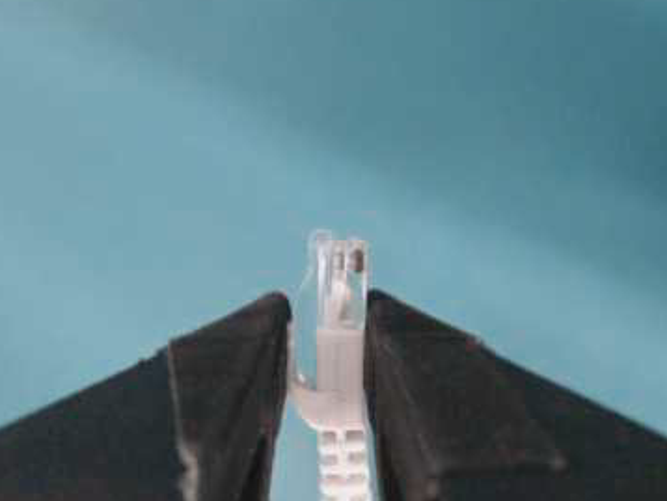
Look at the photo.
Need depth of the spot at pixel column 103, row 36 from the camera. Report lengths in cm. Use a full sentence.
Seen from the camera, the spot at pixel column 103, row 36 lies at a depth of 27.3 cm.

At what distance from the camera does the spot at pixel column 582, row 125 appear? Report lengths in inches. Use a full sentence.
The estimated depth of the spot at pixel column 582, row 125 from the camera is 10.0 in.

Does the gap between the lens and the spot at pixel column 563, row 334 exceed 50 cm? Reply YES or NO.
NO

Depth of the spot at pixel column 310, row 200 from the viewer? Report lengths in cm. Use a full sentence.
The spot at pixel column 310, row 200 has a depth from the camera of 26.0 cm.

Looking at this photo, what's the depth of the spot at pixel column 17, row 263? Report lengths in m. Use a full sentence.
The spot at pixel column 17, row 263 is at a depth of 0.267 m.

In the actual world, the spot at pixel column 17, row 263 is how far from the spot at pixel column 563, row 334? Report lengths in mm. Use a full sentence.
A string stretched from the spot at pixel column 17, row 263 to the spot at pixel column 563, row 334 would measure 119 mm.

